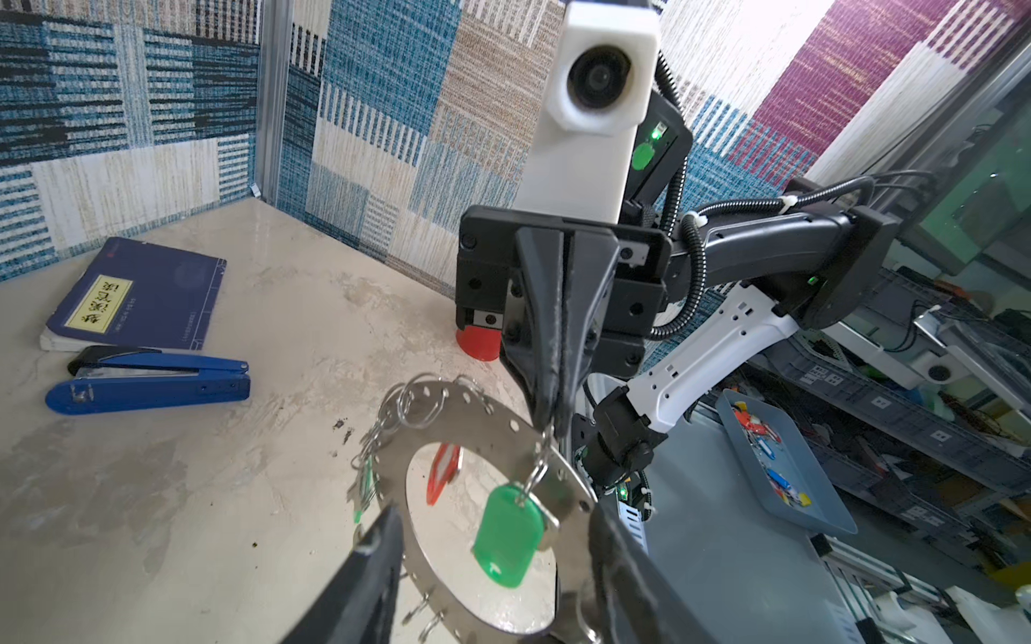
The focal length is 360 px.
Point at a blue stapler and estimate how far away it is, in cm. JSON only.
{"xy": [148, 381], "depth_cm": 36.6}
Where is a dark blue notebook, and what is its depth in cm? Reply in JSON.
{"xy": [140, 295], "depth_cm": 45.2}
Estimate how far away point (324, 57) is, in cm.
64.7
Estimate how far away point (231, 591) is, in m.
0.304
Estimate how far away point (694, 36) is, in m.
0.535
